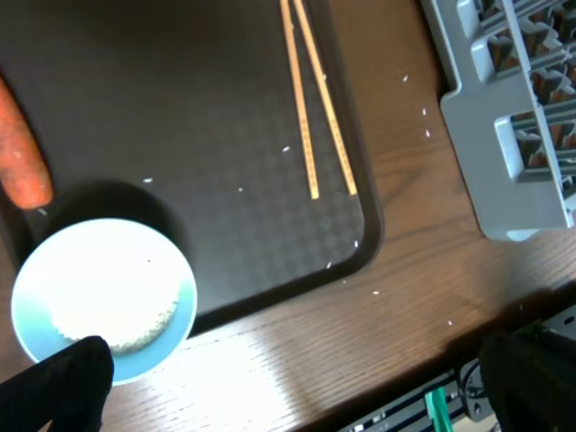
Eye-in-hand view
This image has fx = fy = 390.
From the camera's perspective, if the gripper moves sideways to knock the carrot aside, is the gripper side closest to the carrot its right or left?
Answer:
Left.
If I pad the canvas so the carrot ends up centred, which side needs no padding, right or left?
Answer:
Right.
